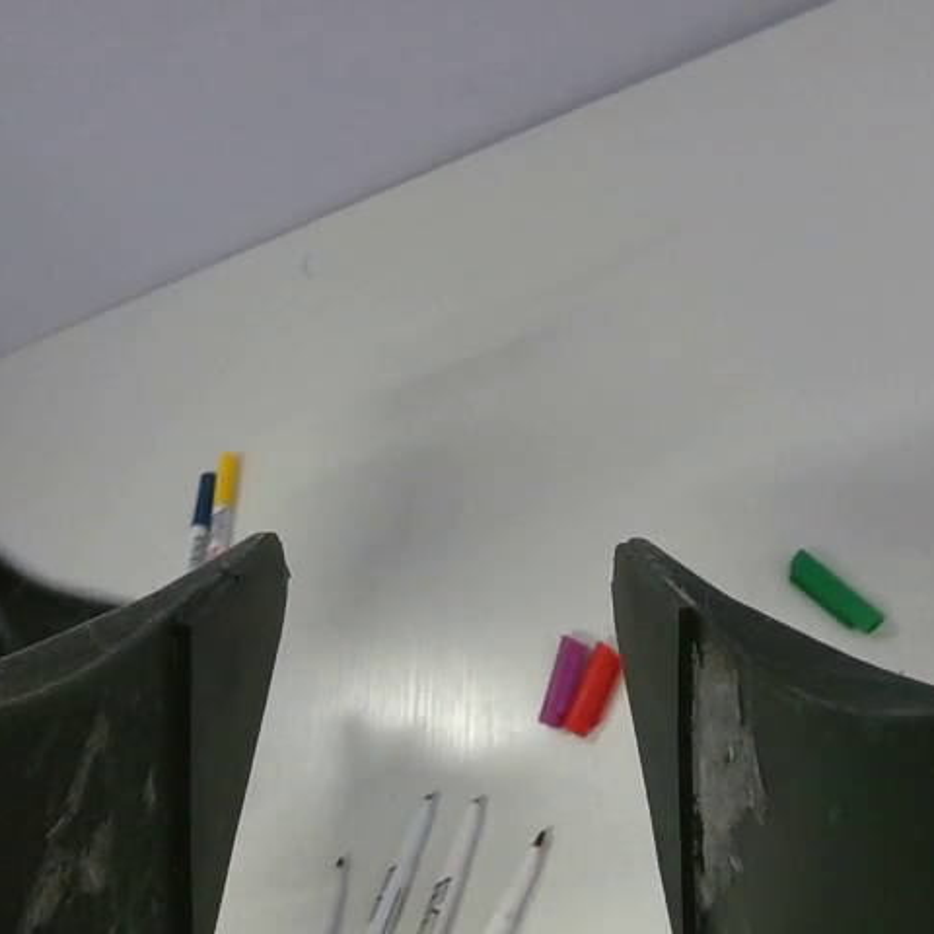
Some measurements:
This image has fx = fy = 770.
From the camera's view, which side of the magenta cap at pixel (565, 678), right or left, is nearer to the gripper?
left
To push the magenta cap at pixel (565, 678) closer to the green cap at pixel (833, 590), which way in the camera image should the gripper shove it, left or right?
right
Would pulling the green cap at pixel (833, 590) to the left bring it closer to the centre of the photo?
yes
